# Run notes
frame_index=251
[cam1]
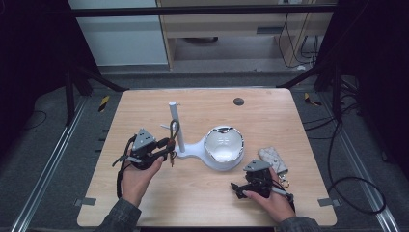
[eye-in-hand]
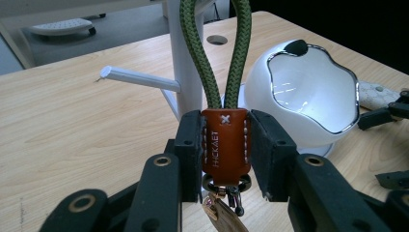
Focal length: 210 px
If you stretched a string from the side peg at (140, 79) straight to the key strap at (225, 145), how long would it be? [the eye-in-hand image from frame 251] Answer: 6.1 centimetres
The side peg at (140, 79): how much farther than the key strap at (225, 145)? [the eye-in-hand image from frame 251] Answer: 2.4 centimetres
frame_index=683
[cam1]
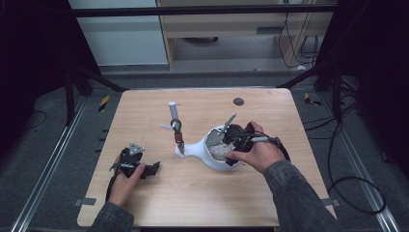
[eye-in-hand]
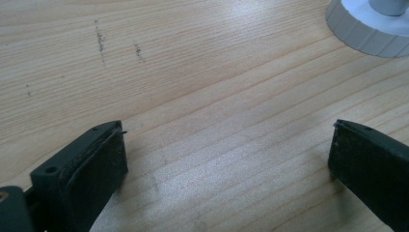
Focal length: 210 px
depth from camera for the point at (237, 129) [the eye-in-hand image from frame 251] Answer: 9.3 centimetres
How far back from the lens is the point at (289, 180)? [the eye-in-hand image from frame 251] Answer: 7.6 centimetres
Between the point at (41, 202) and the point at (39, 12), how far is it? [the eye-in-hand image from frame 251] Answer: 132.6 centimetres
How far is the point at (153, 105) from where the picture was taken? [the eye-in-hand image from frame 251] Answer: 32.8 centimetres
